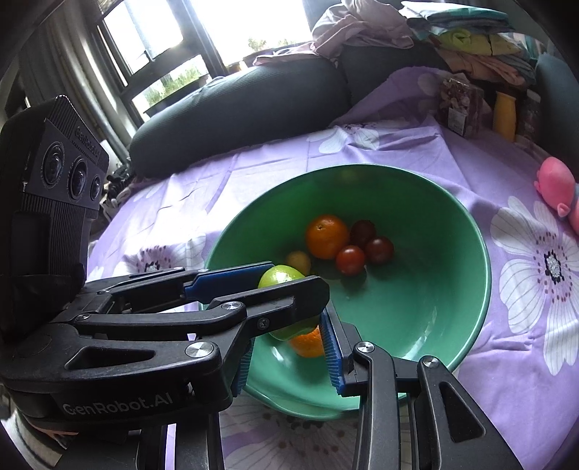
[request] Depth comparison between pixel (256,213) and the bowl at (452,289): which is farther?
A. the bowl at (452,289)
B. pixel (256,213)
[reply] B
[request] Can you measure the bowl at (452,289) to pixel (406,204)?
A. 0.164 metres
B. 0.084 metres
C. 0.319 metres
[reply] B
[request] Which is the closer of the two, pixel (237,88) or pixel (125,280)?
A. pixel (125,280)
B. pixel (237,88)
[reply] A
